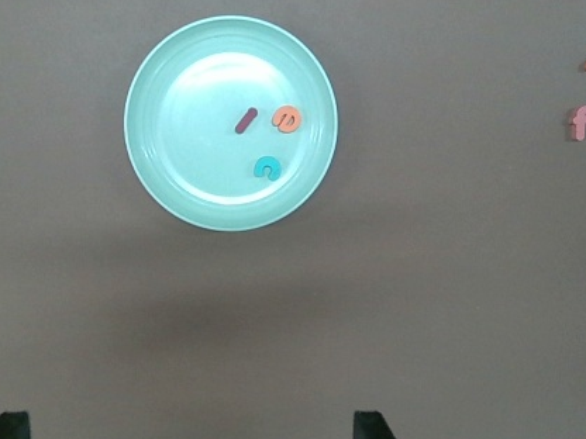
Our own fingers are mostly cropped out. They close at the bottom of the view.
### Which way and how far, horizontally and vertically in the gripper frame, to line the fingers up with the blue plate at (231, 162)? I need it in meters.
Right: 0.013m / up: 0.083m.

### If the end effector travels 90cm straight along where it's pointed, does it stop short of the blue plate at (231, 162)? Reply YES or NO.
NO.

